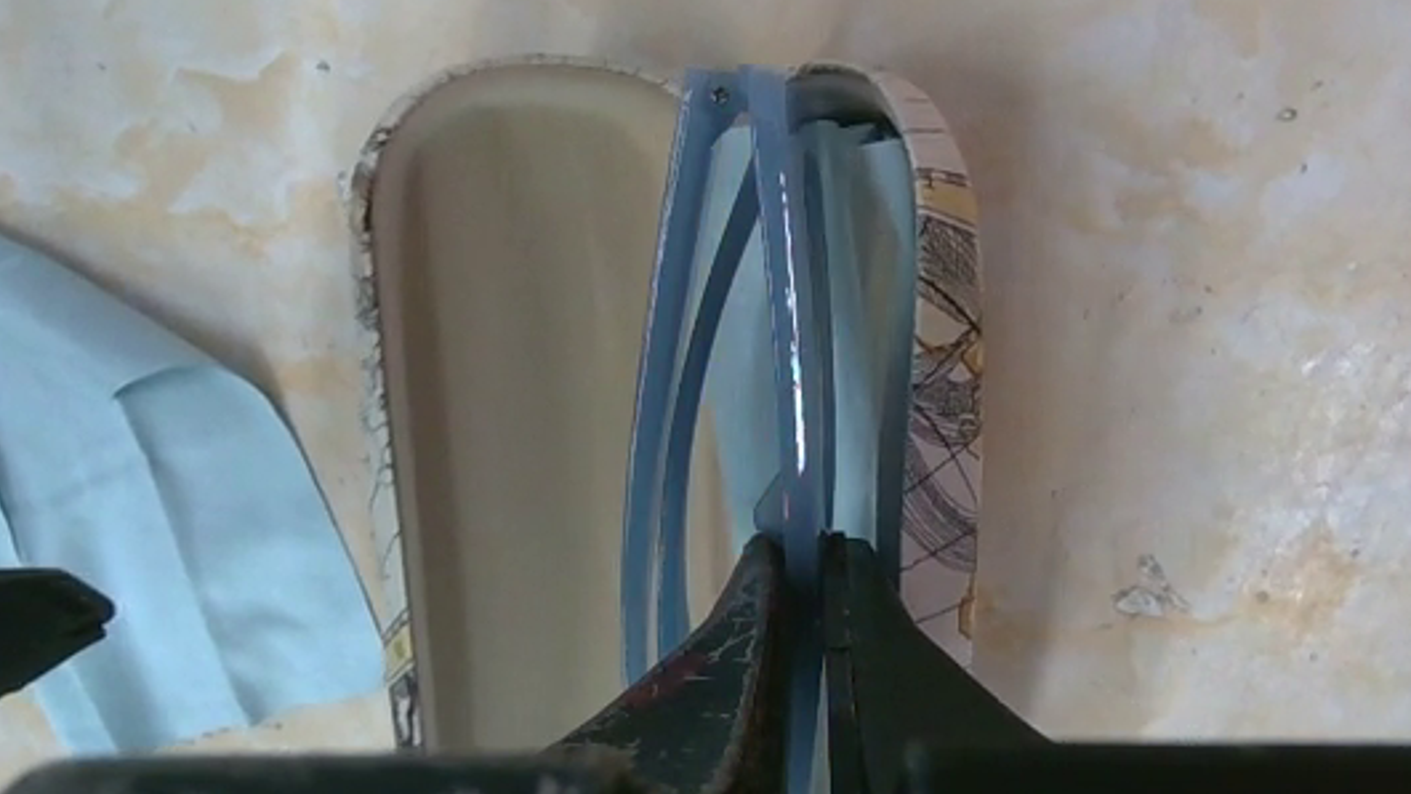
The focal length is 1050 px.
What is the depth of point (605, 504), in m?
0.17
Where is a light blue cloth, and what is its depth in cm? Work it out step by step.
Pixel: (153, 478)
Edge pixels: (93, 282), (226, 729)
Size in the image = √((226 − 93)² + (729 − 282)²) = 466 px
Real size ≈ 10.7 cm
Distance = focal length × real size ÷ size in the image = 1050 × 10.7 ÷ 466 = 24.1 cm
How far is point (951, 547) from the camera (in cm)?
13.4
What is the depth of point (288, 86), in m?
0.20
